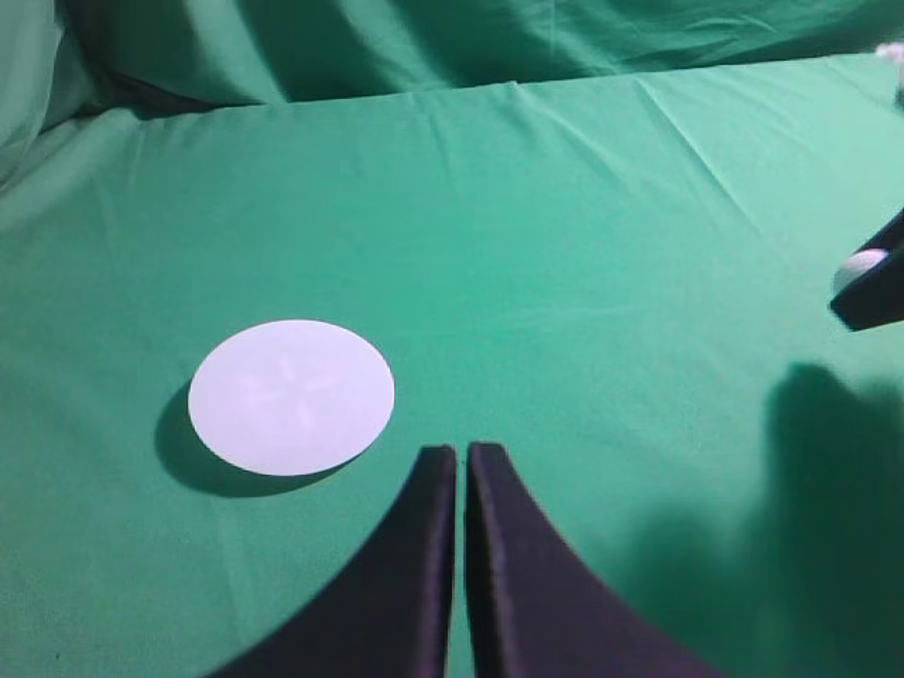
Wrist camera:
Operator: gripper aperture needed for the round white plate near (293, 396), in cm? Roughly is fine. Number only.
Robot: 12
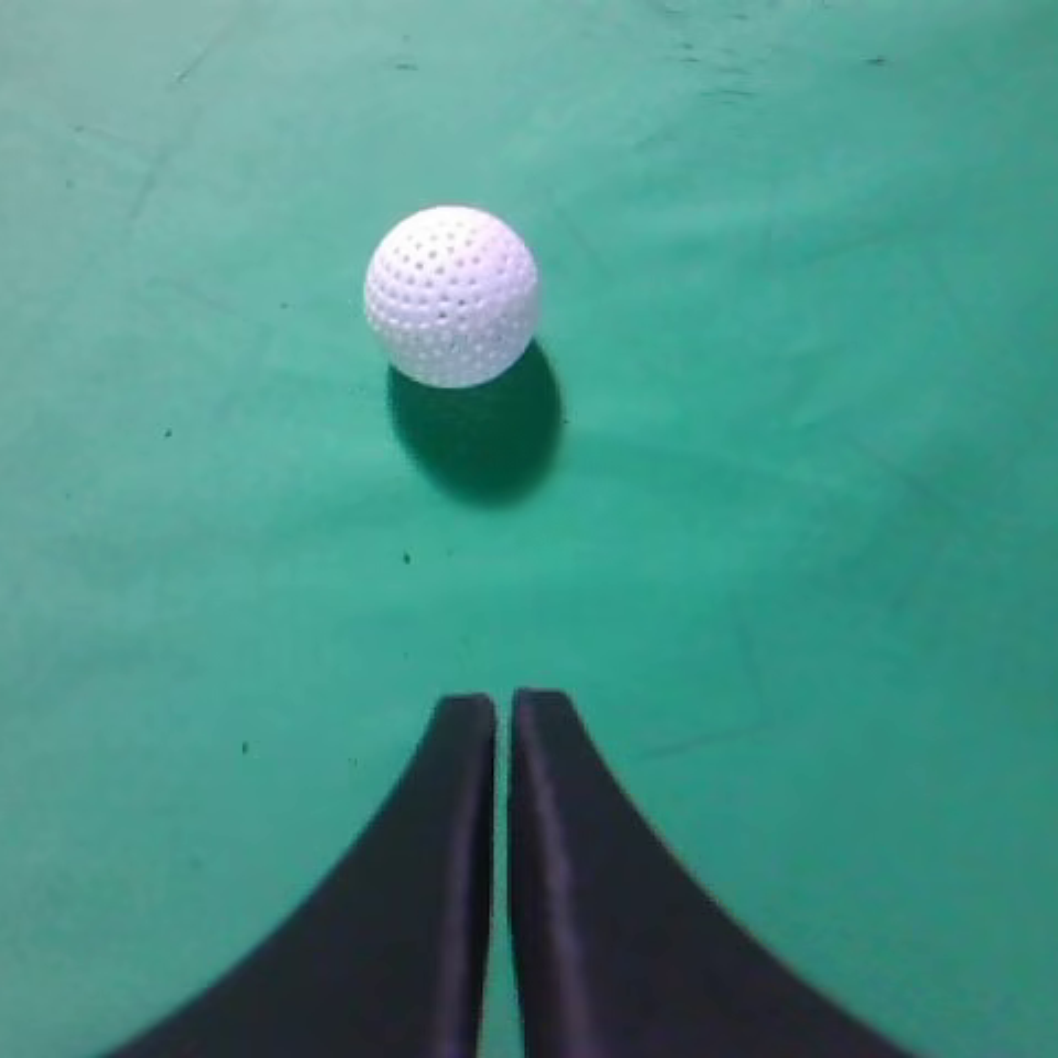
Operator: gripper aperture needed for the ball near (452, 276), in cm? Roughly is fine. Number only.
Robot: 4
